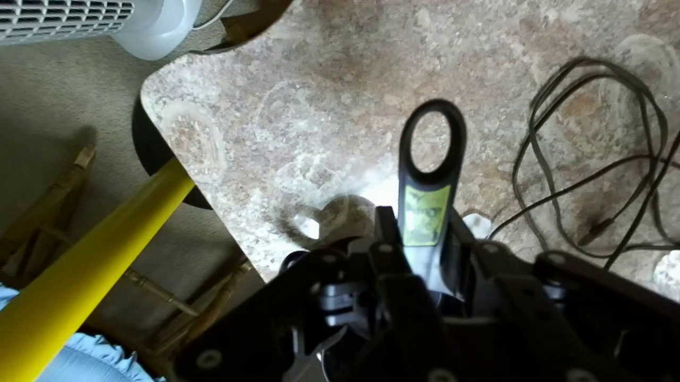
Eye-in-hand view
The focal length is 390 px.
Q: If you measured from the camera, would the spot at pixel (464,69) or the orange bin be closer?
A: I can't answer that: there isn't an orange bin in the photo.
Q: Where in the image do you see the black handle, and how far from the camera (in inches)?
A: (431,180), 5.6 in
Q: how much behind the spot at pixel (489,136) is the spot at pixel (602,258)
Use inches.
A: 2.3 in.
